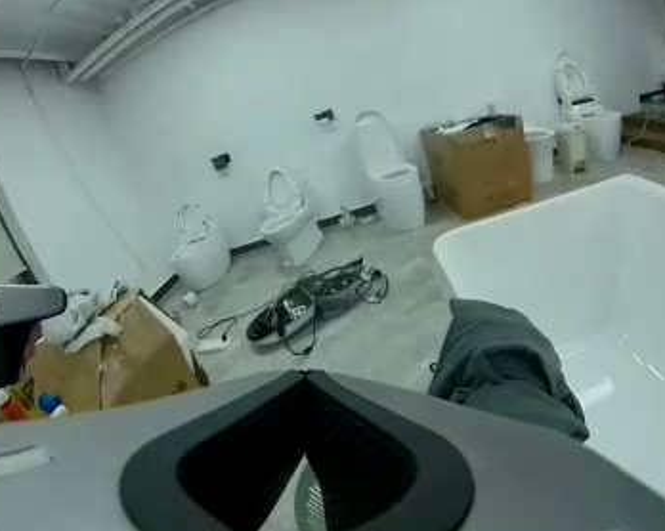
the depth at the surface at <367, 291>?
about 66.6 inches
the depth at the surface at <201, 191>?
about 109.1 inches
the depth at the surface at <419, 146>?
about 97.9 inches
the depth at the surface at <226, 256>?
about 109.6 inches
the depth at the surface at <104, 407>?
about 30.5 inches
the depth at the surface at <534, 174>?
about 80.3 inches
